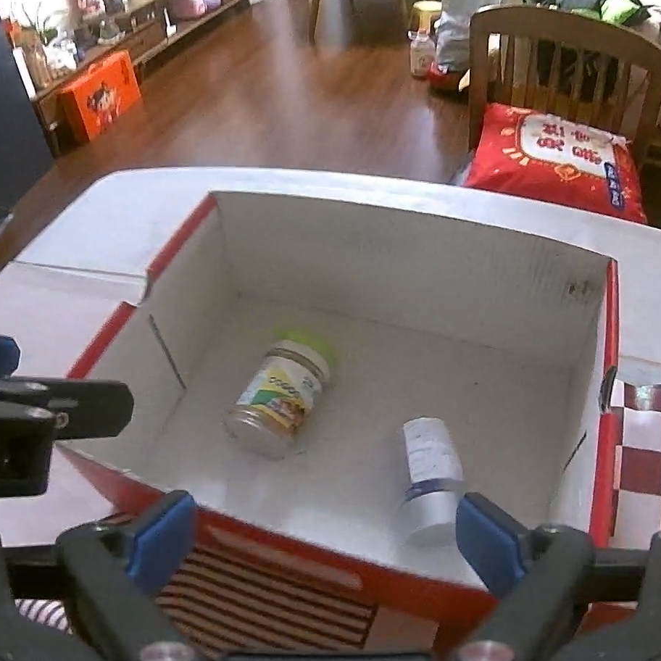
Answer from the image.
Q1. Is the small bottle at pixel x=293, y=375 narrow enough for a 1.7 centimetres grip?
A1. no

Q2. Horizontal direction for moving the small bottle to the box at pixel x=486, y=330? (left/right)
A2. right

